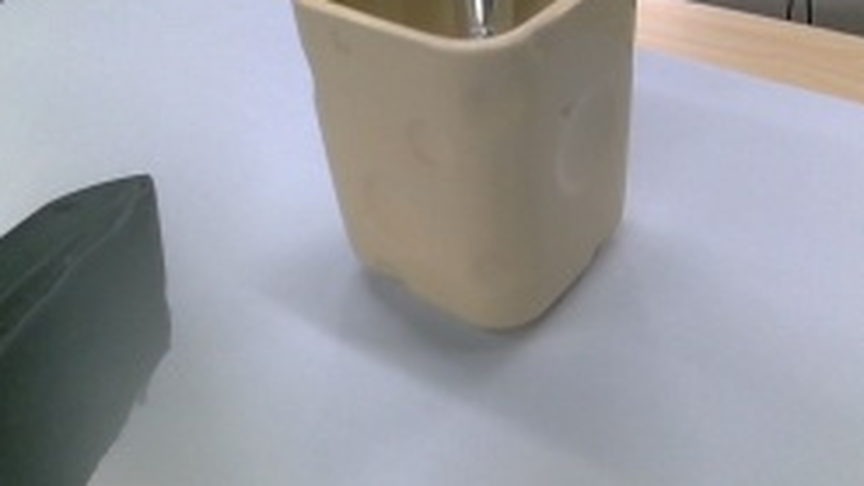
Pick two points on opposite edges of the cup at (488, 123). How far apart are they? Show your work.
Actual size ≈ 9.5 cm
Edges: (318, 117), (626, 128)
Apparent size = √((626 - 318)² + (128 - 117)²) = 308 px
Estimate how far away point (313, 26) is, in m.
0.21
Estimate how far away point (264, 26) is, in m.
0.45
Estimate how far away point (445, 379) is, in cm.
23.6
